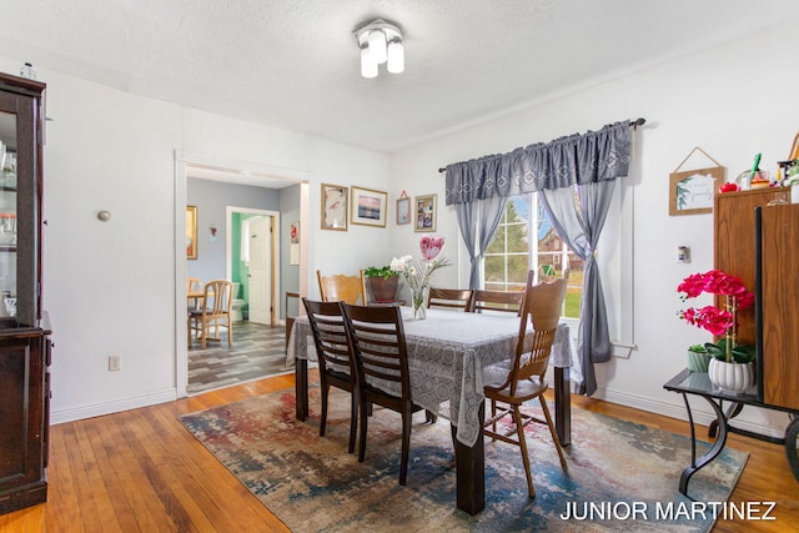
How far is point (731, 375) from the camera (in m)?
1.769
